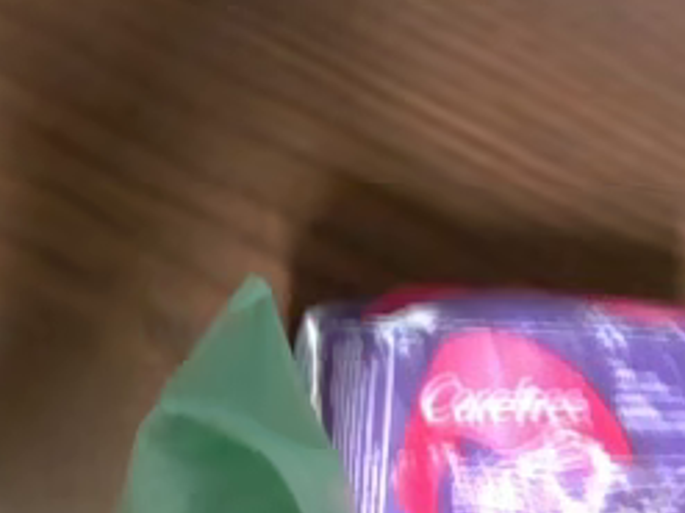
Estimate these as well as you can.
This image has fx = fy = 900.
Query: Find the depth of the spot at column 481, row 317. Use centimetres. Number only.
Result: 20.1
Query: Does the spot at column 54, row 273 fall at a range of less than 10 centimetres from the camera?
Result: no
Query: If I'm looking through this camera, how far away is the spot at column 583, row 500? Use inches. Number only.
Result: 7.9
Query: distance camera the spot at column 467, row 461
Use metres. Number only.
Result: 0.192
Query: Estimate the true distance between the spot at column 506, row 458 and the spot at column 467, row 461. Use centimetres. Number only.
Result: 0.9
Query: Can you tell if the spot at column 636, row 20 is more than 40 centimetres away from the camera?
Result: no
